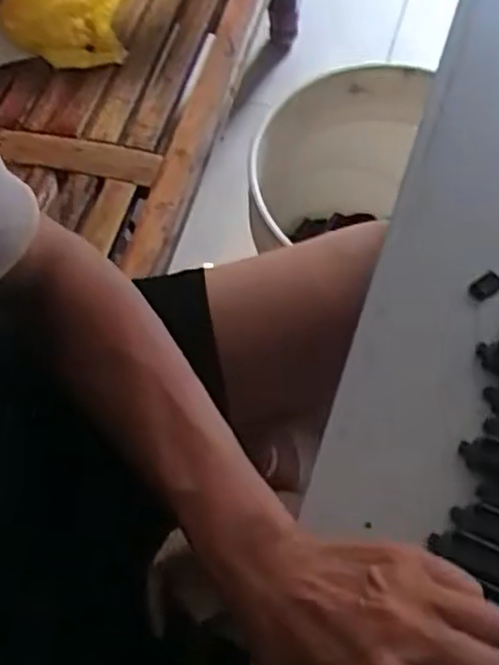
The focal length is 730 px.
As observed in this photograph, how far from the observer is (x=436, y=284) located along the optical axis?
0.460m

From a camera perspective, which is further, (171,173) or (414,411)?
(171,173)

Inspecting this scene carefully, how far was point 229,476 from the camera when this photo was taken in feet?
1.219

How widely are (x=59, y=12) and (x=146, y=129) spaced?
0.249m

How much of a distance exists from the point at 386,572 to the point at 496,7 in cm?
44.6

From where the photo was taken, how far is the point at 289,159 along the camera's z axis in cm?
97.7

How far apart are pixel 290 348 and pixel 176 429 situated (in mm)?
167

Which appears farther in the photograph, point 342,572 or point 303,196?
point 303,196

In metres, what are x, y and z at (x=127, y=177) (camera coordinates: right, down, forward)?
(-0.142, -0.180, 0.840)

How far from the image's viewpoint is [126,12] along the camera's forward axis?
3.159 ft

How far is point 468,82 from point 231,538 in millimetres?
375

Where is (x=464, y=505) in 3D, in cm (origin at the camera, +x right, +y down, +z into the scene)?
(11.6, 9.2, 40.2)

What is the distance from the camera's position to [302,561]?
0.342 meters

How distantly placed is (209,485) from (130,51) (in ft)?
2.448

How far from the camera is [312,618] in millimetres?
319

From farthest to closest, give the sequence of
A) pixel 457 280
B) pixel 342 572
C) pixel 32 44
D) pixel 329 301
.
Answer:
pixel 32 44 → pixel 329 301 → pixel 457 280 → pixel 342 572

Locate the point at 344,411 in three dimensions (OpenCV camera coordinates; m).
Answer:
(0.054, 0.044, 0.421)

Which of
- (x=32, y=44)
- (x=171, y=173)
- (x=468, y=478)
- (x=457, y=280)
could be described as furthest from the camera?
(x=32, y=44)

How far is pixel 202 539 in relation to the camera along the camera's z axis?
0.359 m

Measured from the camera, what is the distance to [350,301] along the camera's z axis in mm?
502

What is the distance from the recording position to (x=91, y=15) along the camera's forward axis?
0.978 metres

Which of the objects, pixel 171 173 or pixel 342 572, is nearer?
pixel 342 572

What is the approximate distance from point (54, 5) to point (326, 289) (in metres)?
0.692
